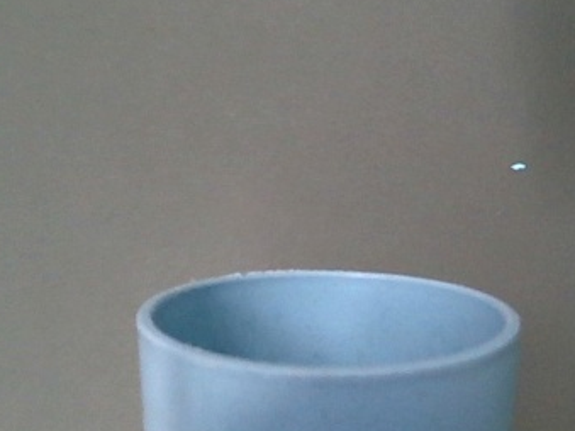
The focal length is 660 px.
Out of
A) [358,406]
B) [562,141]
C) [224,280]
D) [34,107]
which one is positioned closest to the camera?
[358,406]

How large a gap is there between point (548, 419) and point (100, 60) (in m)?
0.35

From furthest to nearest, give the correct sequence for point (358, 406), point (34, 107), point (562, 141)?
point (34, 107) > point (562, 141) > point (358, 406)

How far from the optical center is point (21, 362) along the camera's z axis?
0.46m

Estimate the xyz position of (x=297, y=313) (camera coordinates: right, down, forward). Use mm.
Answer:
(3, 24, 161)

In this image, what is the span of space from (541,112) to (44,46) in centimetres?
28.6

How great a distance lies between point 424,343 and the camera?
6.27 inches

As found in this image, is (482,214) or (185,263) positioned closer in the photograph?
(482,214)

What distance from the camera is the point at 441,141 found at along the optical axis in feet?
1.21

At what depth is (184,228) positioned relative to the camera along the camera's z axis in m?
0.41

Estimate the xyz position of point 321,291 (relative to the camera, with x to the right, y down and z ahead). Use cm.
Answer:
(0.9, 1.9, 16.4)

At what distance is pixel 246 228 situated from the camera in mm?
405

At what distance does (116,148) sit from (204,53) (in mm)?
80

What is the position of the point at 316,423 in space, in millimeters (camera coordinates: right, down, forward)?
(4, 31, 95)

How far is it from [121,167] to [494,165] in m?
0.22

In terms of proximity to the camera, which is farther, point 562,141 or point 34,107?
point 34,107

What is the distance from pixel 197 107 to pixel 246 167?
0.04m

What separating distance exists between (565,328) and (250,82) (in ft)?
0.78

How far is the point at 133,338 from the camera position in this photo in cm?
43.9

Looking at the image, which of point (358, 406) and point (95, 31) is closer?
point (358, 406)

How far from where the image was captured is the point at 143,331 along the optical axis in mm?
117

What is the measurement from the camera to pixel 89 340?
446 mm

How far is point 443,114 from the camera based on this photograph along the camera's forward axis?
0.37 m
